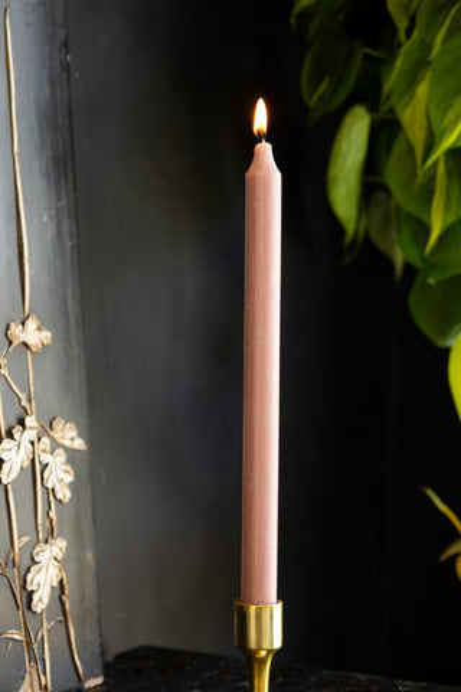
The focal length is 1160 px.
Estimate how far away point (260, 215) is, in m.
0.640
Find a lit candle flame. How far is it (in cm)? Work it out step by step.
Position in the image: (261, 120)
Edge pixels: (260, 139), (261, 98)
Size in pixels = √((261 - 260)² + (139 - 98)²) = 41 px
Actual size ≈ 2.3 cm
Distance = focal length · actual size / size in pixels = 1160 · 2.3 / 41 = 65.1 cm
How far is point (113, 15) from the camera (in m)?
0.959
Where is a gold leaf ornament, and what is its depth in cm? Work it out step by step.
Position in the image: (45, 571)
Edge pixels: (35, 611), (55, 538)
Size in pixels = √((55 - 35)² + (611 - 538)²) = 76 px
Actual size ≈ 5.2 cm
Distance = focal length · actual size / size in pixels = 1160 · 5.2 / 76 = 79.4 cm
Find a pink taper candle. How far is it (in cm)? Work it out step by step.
Position in the image: (262, 372)
Edge pixels: (258, 601), (262, 104)
Size in pixels = √((262 - 258)² + (601 - 104)²) = 497 px
Actual size ≈ 27.6 cm
Distance = focal length · actual size / size in pixels = 1160 · 27.6 / 497 = 64.4 cm
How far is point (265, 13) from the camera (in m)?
1.147
